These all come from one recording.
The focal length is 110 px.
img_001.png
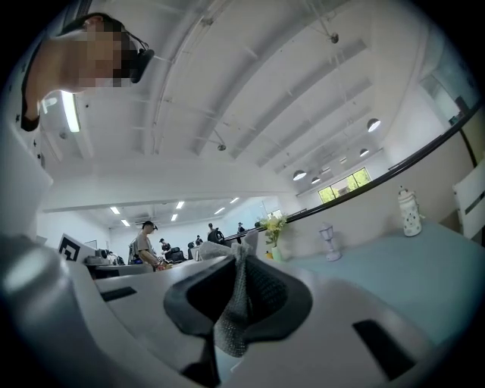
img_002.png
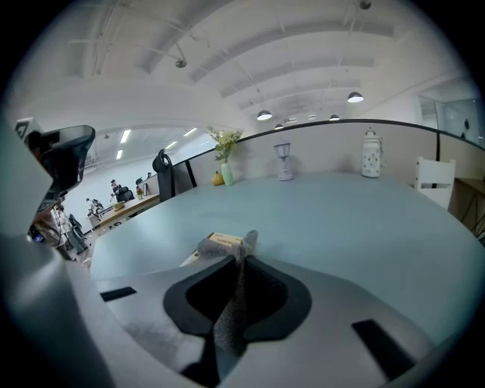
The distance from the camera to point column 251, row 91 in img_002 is 3.3 meters.
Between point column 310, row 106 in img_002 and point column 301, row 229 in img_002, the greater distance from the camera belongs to point column 310, row 106 in img_002.
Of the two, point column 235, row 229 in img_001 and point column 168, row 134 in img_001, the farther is point column 235, row 229 in img_001.
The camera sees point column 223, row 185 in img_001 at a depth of 3.3 meters.
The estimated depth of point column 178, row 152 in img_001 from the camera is 2.8 meters.
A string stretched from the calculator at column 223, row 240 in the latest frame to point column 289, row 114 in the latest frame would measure 6.4 meters.
